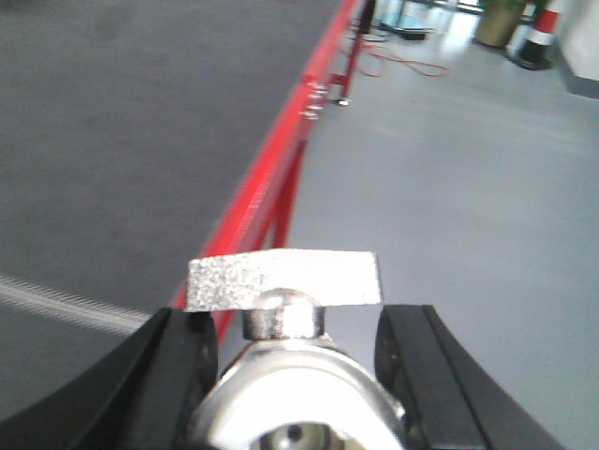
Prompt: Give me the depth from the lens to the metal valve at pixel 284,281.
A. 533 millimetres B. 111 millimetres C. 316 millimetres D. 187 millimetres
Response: B. 111 millimetres

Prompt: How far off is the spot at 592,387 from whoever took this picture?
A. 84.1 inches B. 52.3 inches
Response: B. 52.3 inches

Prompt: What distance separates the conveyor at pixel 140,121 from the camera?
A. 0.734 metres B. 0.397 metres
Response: A. 0.734 metres

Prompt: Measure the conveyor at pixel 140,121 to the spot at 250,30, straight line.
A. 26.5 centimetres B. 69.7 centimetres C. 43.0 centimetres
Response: C. 43.0 centimetres

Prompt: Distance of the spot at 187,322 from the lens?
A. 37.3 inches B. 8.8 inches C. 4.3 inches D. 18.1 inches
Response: C. 4.3 inches

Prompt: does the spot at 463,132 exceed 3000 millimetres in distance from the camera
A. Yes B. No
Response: B. No

